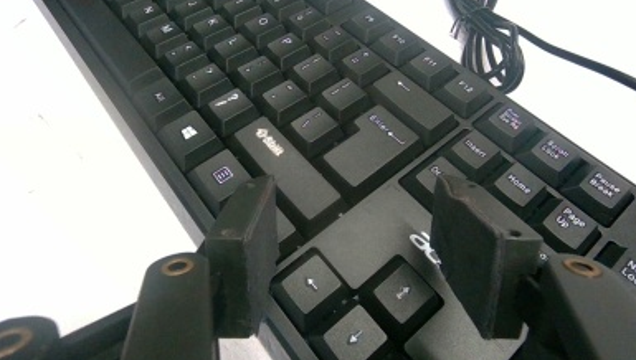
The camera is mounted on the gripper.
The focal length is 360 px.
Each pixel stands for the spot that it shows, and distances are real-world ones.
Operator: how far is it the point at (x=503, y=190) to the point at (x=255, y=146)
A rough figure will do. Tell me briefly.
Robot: It comes to 0.09 m.
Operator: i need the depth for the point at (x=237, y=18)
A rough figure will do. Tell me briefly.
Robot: The camera is 0.17 m from the point at (x=237, y=18).
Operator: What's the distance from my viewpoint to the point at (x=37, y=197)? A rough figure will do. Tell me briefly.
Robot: Its depth is about 0.14 m.
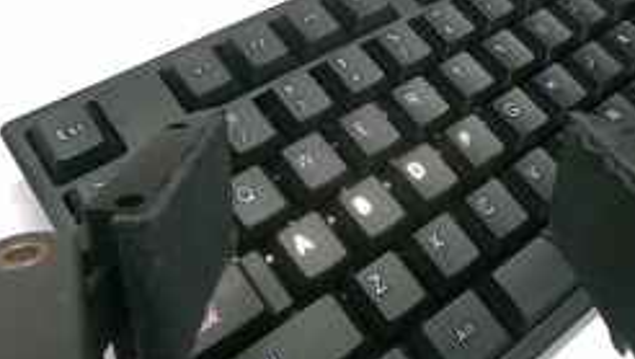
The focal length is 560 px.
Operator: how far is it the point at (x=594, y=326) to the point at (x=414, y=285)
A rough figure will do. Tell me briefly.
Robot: It comes to 0.06 m.
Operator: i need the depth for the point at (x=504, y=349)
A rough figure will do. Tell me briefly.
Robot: The camera is 0.13 m from the point at (x=504, y=349).
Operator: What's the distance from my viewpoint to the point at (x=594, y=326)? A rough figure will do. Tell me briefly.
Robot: Its depth is about 0.15 m.
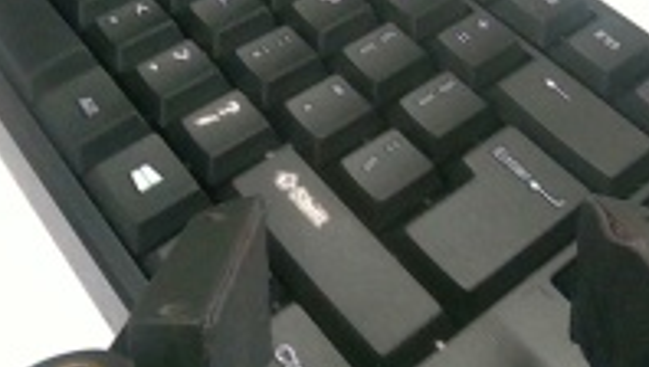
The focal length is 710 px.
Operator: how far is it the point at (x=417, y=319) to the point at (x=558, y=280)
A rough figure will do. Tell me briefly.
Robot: It comes to 0.03 m.
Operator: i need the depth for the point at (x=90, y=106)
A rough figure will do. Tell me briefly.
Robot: The camera is 0.15 m from the point at (x=90, y=106).
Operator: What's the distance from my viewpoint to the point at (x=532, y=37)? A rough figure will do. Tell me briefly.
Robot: Its depth is about 0.16 m.
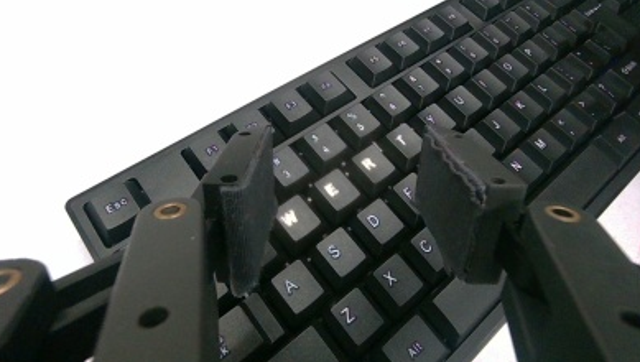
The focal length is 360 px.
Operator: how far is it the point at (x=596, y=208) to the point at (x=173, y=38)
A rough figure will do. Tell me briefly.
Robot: It comes to 0.22 m.
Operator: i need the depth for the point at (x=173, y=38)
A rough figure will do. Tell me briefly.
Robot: The camera is 0.19 m from the point at (x=173, y=38).
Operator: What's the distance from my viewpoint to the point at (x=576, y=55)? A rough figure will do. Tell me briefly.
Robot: Its depth is about 0.19 m.
